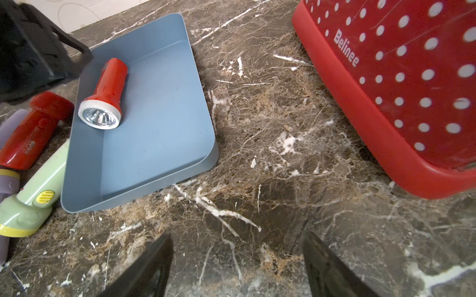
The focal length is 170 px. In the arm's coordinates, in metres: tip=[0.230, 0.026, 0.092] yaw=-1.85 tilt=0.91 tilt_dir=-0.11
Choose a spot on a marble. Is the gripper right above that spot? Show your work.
Marble: at (296, 175)
Going straight down, the gripper lands at: (255, 236)
Error right in the picture ≈ 0.048 m
Error up in the picture ≈ 0.057 m
Picture right, in the arm's axes = (cos(yaw), sin(yaw)) = (cos(-1.85), sin(-1.85)) = (-0.276, -0.961)
Picture up, in the arm's axes = (-sin(yaw), cos(yaw)) = (0.961, -0.276)
Move = error right × picture right + error up × picture up = 0.048 × (-0.276, -0.961) + 0.057 × (0.961, -0.276) = (0.042, -0.062) m
Goal = tip + move = (0.230, 0.026) + (0.042, -0.062) = (0.272, -0.036) m
Distance to move = √(0.042² + (-0.062)²) = 0.075 m
Lined up (within 0.02 m)? 0.075 ≥ 0.02, so no
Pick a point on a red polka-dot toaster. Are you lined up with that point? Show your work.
Red polka-dot toaster: at (392, 53)
Going straight down, the gripper lands at: (255, 236)
Error right in the picture ≈ 0.118 m
Error up in the picture ≈ 0.120 m
Picture right, in the arm's axes = (cos(yaw), sin(yaw)) = (cos(-1.85), sin(-1.85)) = (-0.276, -0.961)
Picture up, in the arm's axes = (-sin(yaw), cos(yaw)) = (0.961, -0.276)
Move = error right × picture right + error up × picture up = 0.118 × (-0.276, -0.961) + 0.120 × (0.961, -0.276) = (0.083, -0.147) m
Goal = tip + move = (0.230, 0.026) + (0.083, -0.147) = (0.313, -0.121) m
Distance to move = √(0.083² + (-0.147)²) = 0.169 m
Lined up (within 0.02 m)? 0.169 ≥ 0.02, so no
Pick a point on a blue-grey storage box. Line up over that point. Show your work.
Blue-grey storage box: at (124, 162)
Going straight down, the gripper lands at: (255, 236)
Error right in the picture ≈ -0.182 m
Error up in the picture ≈ 0.085 m
Picture right, in the arm's axes = (cos(yaw), sin(yaw)) = (cos(-1.85), sin(-1.85)) = (-0.276, -0.961)
Picture up, in the arm's axes = (-sin(yaw), cos(yaw)) = (0.961, -0.276)
Move = error right × picture right + error up × picture up = -0.182 × (-0.276, -0.961) + 0.085 × (0.961, -0.276) = (0.132, 0.151) m
Goal = tip + move = (0.230, 0.026) + (0.132, 0.151) = (0.362, 0.177) m
Distance to move = √(0.132² + 0.151²) = 0.201 m
Lined up before moving (within 0.02 m)? 0.201 ≥ 0.02, so no
